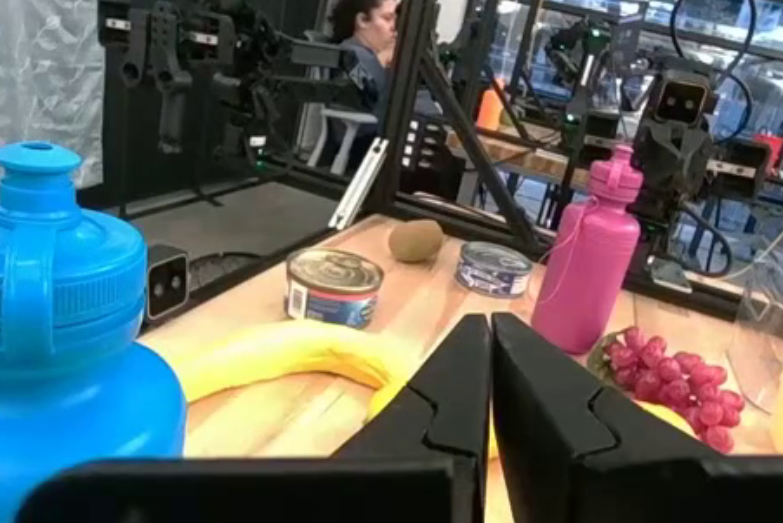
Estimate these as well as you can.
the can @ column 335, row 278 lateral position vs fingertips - 10.4 cm to the left
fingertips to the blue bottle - 11.7 cm
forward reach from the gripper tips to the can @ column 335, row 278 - 34.6 cm
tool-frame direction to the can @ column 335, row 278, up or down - down
